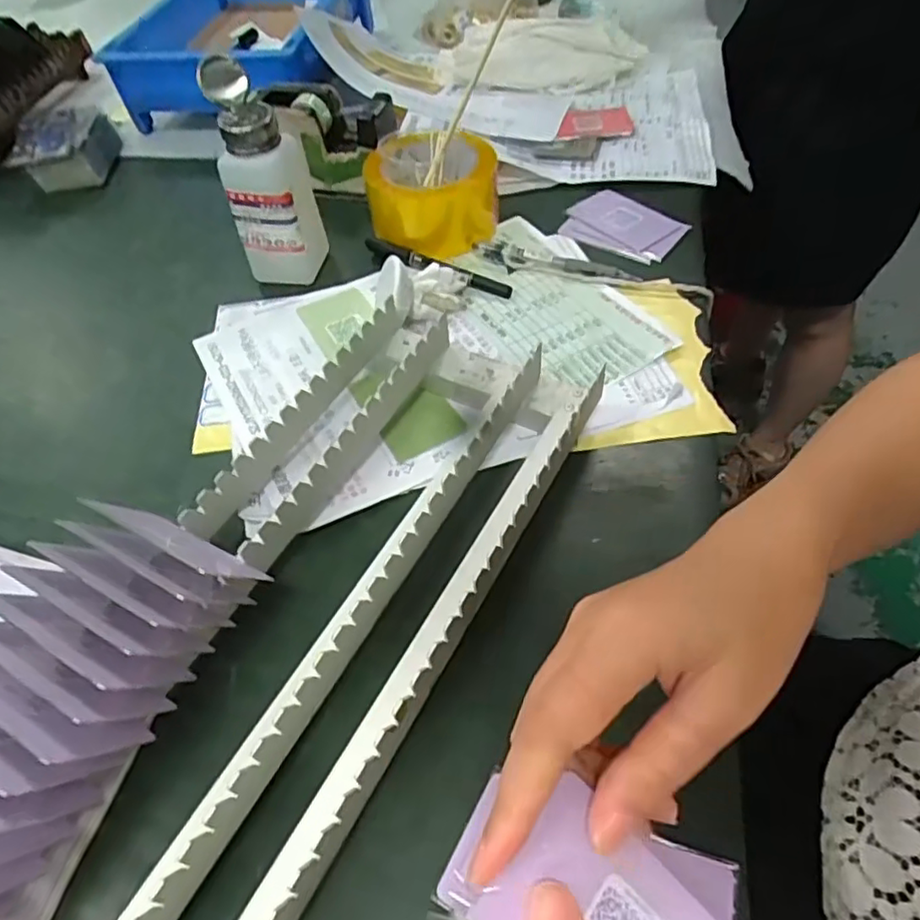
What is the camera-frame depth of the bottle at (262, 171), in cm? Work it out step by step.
Edges: (225, 54), (287, 285)
Actual size across the line of sight ≈ 18.1 cm
Size in the image = √((287 − 225)² + (285 − 54)²) = 239 px
Focal length ≈ 640 px
Distance = focal length × actual size ÷ size in the image = 640 × 18.1 ÷ 239 = 48.5 cm
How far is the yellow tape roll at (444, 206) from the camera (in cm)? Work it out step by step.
Edges: (366, 196), (497, 196)
Actual size across the line of sight ≈ 10.8 cm
Size in the image = 497 − 366 = 131 px
Distance = focal length × actual size ÷ size in the image = 640 × 10.8 ÷ 131 = 52.8 cm
